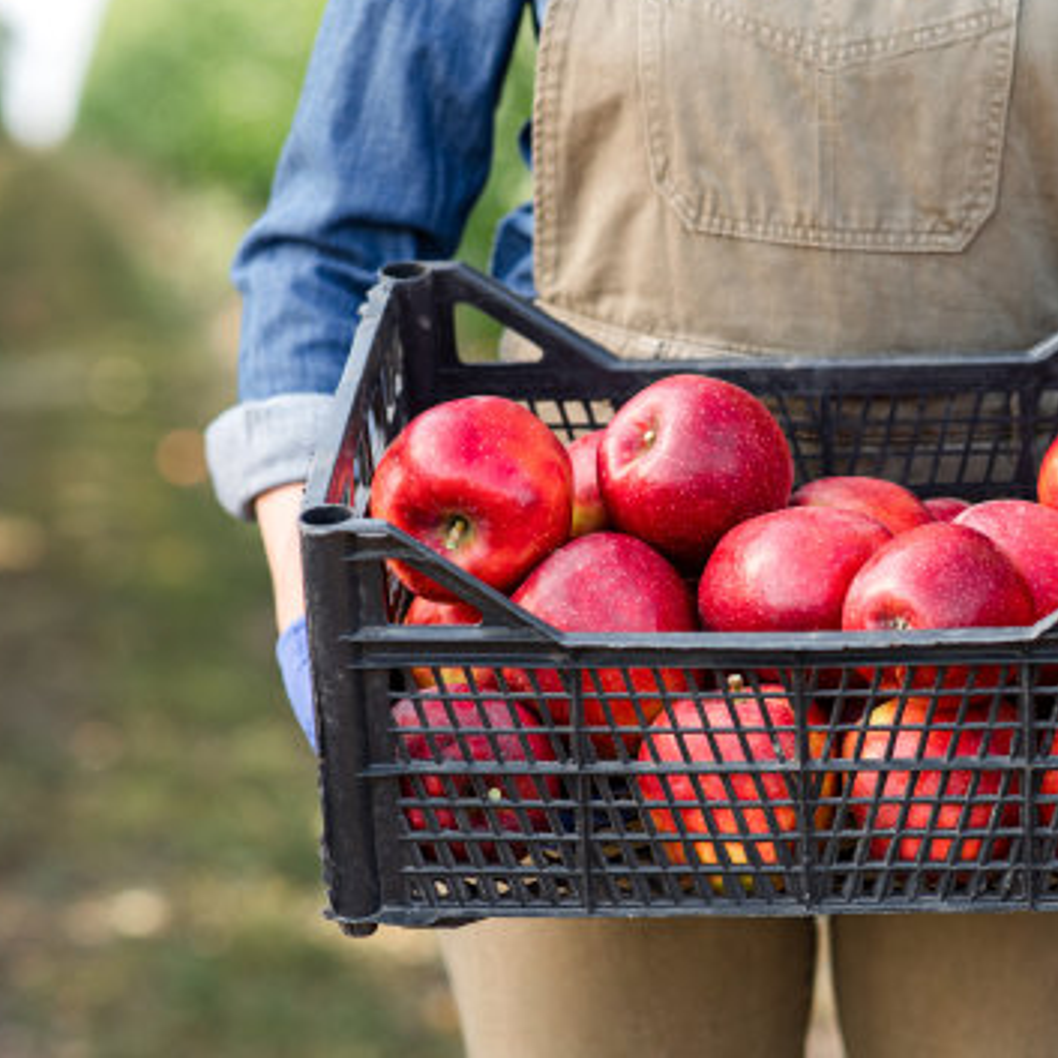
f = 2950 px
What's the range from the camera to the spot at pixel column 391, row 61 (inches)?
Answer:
55.4 in.
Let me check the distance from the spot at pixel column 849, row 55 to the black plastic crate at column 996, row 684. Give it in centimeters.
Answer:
38.8 cm.
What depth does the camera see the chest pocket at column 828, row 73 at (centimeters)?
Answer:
140.1 cm.
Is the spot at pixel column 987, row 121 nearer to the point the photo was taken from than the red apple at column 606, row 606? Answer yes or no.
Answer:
No.
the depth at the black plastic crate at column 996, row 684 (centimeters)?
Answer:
113.7 cm.
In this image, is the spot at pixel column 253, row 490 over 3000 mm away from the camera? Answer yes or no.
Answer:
No.
